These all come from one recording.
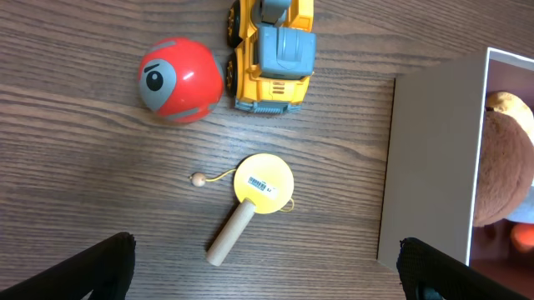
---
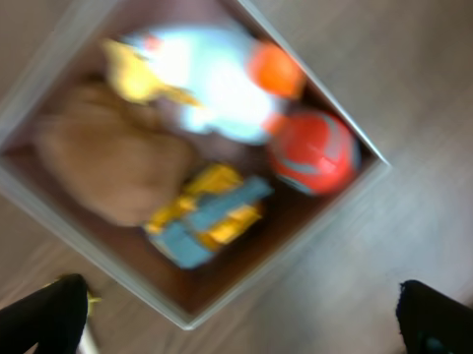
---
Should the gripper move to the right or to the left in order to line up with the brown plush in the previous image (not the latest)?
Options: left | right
right

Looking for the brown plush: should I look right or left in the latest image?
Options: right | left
left

